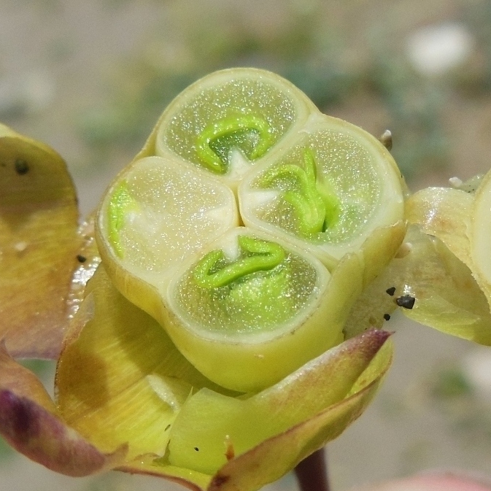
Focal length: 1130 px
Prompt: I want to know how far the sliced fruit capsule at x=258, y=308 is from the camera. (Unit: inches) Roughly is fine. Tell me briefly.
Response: The depth of the sliced fruit capsule at x=258, y=308 is 2 inches.

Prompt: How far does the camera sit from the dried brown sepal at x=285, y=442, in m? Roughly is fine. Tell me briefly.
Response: In this image, the depth of the dried brown sepal at x=285, y=442 is roughly 0.05 metres.

